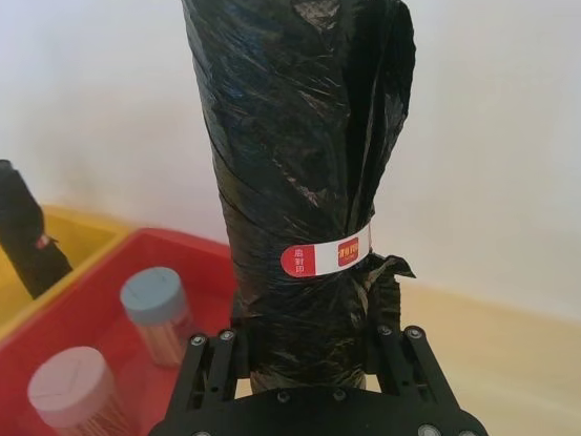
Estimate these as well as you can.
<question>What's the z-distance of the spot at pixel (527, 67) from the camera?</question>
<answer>Roughly 22.8 cm.</answer>
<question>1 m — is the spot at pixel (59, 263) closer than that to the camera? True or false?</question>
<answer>True</answer>
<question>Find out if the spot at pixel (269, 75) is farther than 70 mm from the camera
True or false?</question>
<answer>True</answer>
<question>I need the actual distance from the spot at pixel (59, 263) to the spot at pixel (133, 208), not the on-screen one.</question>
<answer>Somewhere around 9.9 cm.</answer>
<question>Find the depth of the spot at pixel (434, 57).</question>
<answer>That's 24.6 cm.</answer>
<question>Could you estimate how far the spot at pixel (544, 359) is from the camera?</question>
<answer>30.9 cm or so.</answer>
